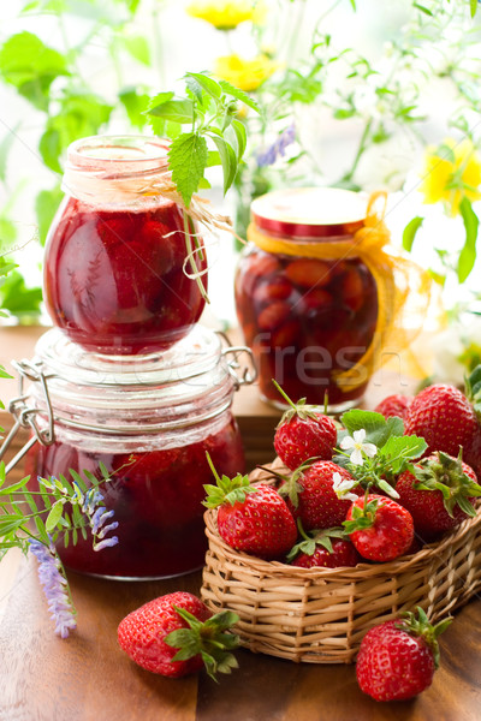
1. How far apart are the glass jar of strawberry jam at column 138, row 444 and the fresh strawberry at column 179, row 636 in real space, point to point, in inches? Use a full sentence.
The segment joining the glass jar of strawberry jam at column 138, row 444 and the fresh strawberry at column 179, row 636 has a length of 4.6 in.
2. Tell me if the mint sprig at column 201, row 131 is nearer to the camera than 10 in.
no
3. the fresh strawberry at column 179, row 636 further than 20 in from cam
yes
4. Please compare the glass jar of strawberry jam at column 138, row 444 and the red metal lid and say which is nearer to the camera. Use a full sentence.
Looking at the glass jar of strawberry jam at column 138, row 444 and the red metal lid, the camera sits closer to the glass jar of strawberry jam.
5. I need to know if the surface at column 146, row 219 is closer than 12 in to the camera.
no
6. Could you estimate how far the surface at column 101, row 282 is from the camera, in inches? Use a full sentence.
The estimated depth of the surface at column 101, row 282 from the camera is 26.7 in.
7. What is the direct line distance between the surface at column 131, row 332 and the mint sprig at column 201, row 131, in inches? Use a full sentence.
Measured point to point, the surface at column 131, row 332 and the mint sprig at column 201, row 131 are 4.2 in apart.
8. Between the red metal lid at column 310, row 212 and the surface at column 101, row 282, how far is it, in inches? Use a full sentence.
As the crow flies, the surface at column 101, row 282 to the red metal lid at column 310, row 212 is 7.1 in.
